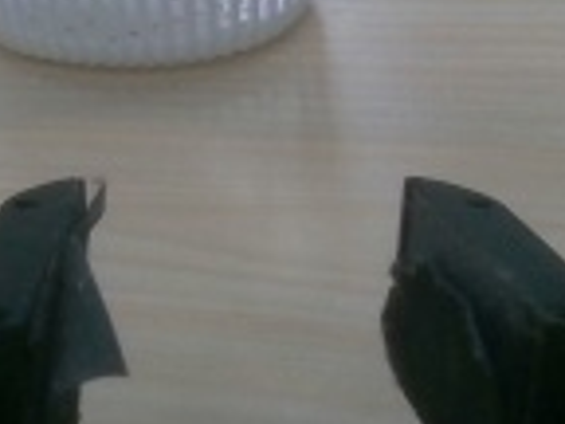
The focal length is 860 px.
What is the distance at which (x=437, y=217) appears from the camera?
0.092 m

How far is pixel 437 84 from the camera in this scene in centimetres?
30.7

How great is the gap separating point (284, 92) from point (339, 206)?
66 mm

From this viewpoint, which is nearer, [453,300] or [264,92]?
[453,300]

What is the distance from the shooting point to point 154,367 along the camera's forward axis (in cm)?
20.1

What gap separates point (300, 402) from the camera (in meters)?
0.195

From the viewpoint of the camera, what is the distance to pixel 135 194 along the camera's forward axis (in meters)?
0.254

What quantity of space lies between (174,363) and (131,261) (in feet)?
0.129

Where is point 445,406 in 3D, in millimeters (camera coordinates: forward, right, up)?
(87, 15, -19)

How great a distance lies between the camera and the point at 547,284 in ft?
0.256

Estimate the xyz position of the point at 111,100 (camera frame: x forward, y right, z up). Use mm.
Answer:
(298, -61, 40)

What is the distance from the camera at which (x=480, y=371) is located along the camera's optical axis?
0.079 meters

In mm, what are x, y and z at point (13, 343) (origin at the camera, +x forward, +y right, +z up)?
(68, -22, -11)

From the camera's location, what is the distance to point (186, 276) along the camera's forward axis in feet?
0.745

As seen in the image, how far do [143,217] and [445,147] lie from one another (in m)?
0.098

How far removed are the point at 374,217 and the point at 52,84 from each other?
0.135m

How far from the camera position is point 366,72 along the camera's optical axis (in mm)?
314

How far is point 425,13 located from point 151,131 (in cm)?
13.4

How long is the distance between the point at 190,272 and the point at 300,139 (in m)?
0.071

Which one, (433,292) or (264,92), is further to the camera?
(264,92)
